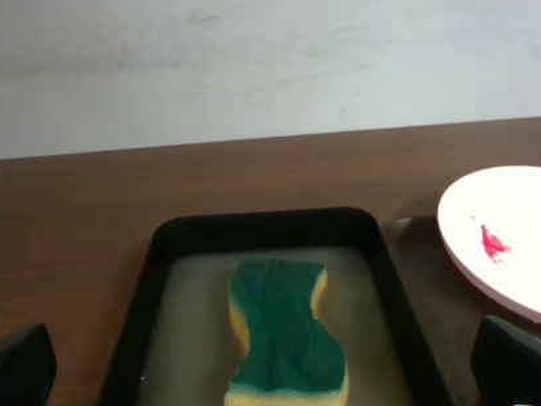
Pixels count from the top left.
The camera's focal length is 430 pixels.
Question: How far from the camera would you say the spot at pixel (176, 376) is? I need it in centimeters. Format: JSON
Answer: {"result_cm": 28.2}

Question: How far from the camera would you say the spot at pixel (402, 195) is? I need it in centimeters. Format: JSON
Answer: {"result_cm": 47.2}

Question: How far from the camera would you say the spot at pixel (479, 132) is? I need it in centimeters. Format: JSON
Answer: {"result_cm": 60.8}

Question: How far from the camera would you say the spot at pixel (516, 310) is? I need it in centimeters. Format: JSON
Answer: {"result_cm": 30.3}

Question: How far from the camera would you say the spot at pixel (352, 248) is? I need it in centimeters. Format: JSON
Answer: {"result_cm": 38.3}

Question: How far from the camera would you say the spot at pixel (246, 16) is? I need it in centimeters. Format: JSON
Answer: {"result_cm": 54.3}

